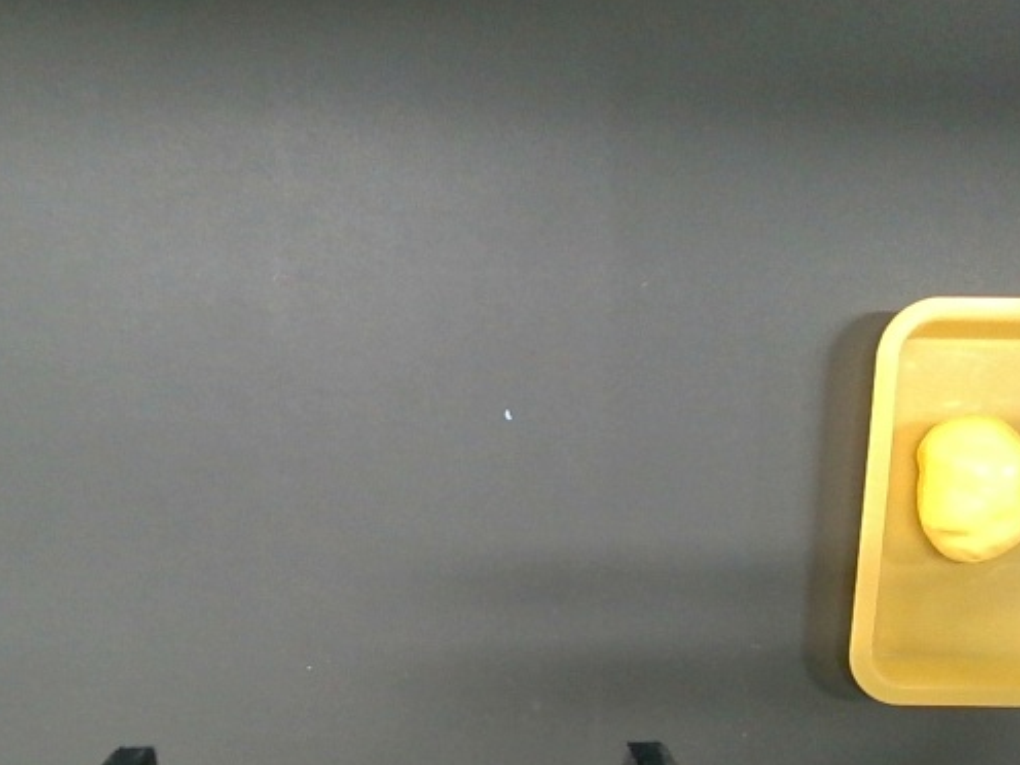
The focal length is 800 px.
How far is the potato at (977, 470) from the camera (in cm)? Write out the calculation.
Real size ~ 9.1 cm
Edges: (977, 416), (977, 562)
Size in pixels = 562 - 416 = 146 px
Distance = focal length * real size / size in pixels = 800 * 9.1 / 146 = 49.9 cm
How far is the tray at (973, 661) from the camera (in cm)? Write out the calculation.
Real size ~ 26.5 cm
Edges: (971, 299), (971, 706)
Size in pixels = 706 - 299 = 407 px
Distance = focal length * real size / size in pixels = 800 * 26.5 / 407 = 52.1 cm
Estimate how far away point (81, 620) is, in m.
0.55
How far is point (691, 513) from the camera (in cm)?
53.6
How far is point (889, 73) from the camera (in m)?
0.49
